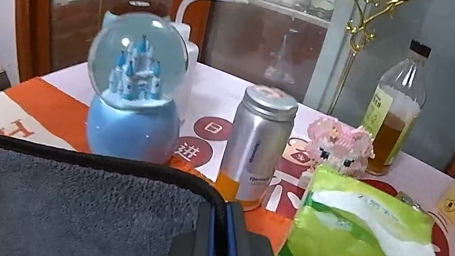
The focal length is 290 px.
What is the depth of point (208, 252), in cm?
8.4
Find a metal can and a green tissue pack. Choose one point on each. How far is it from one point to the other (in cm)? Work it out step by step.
Metal can: pixel (257, 145), depth ≈ 24.4 cm
Green tissue pack: pixel (358, 239), depth ≈ 18.4 cm
Offset in the image plane ≈ 9.8 cm
Depth offset = 24.4 − 18.4 = 6.0 cm
Distance = √(offset in the image plane² + depth offset²) = √(9.8² + 6.0²) = 11.5 cm
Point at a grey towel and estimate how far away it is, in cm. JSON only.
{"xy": [32, 225], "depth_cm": 13.7}
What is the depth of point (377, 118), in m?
0.343
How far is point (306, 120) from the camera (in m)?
0.475
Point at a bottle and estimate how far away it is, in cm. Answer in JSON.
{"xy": [399, 113], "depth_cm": 32.5}
